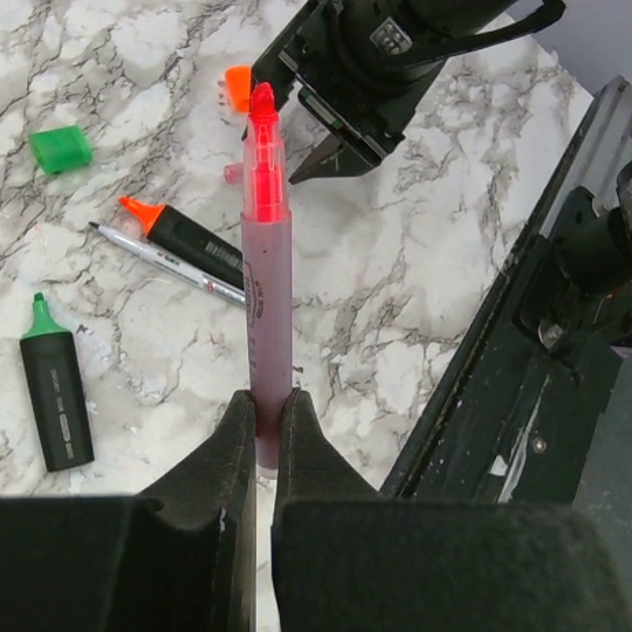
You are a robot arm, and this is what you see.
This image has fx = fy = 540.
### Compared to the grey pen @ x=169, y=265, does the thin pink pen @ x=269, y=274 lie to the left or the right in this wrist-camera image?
right

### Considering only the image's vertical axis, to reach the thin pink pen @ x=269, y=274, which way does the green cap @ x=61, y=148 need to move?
down

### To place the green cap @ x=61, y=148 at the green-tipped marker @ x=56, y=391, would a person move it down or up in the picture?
down

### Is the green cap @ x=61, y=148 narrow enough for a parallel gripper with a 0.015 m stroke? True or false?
False.

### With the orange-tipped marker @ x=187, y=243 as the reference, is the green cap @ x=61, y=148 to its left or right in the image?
left

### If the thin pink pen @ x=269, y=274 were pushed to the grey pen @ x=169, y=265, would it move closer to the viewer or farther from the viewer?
farther

